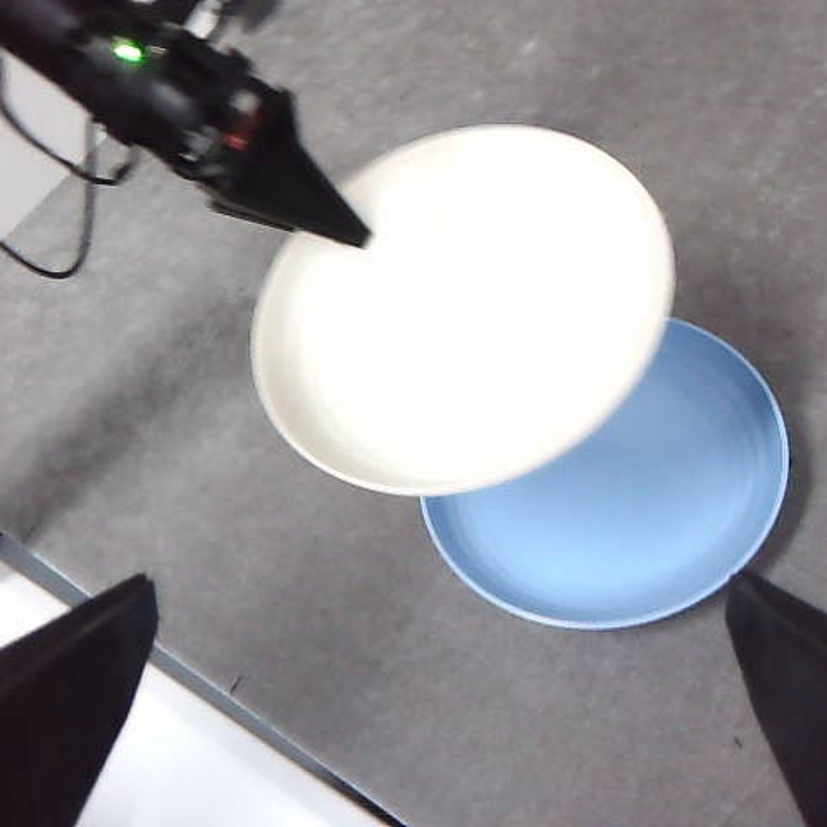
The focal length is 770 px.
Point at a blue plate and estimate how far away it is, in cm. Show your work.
Pixel: (636, 502)
Edges: (491, 602), (774, 399)
Apparent size = sqrt((774 - 491)^2 + (602 - 399)^2) = 348 px
Actual size ≈ 18.2 cm
Distance from the camera = focal length * actual size / apparent size = 770 * 18.2 / 348 = 40.3 cm
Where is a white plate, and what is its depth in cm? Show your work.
Pixel: (464, 302)
Edges: (315, 465), (611, 159)
Apparent size = sqrt((611 - 315)^2 + (465 - 159)^2) = 426 px
Actual size ≈ 18.6 cm
Distance from the camera = focal length * actual size / apparent size = 770 * 18.6 / 426 = 33.6 cm
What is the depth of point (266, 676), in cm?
44.3
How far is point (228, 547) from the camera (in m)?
0.50
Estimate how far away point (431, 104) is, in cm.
69.8
